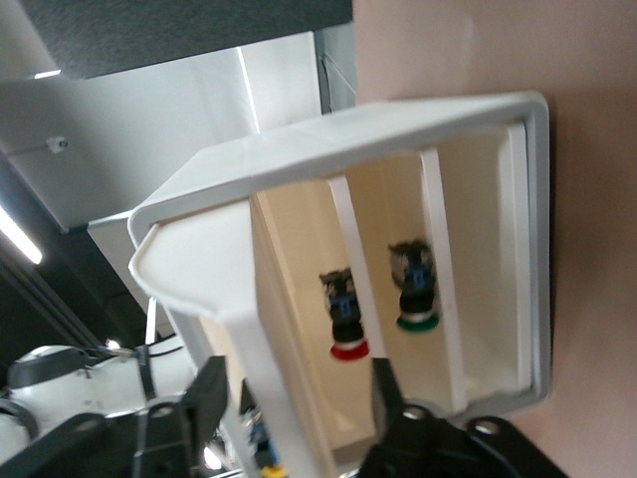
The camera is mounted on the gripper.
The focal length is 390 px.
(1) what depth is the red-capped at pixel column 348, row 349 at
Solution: ~13.7 inches.
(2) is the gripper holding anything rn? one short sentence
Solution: It doesn't look like it's holding anything; the jaws are open near the bin.
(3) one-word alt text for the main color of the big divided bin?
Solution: White
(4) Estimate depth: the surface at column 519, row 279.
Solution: ~12.7 inches.
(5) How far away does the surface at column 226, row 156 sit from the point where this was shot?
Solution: ~14.5 inches.
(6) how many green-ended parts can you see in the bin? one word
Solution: One
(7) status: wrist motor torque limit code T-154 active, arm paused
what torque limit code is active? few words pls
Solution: T-154
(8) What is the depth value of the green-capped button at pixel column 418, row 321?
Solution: ~13.5 inches.
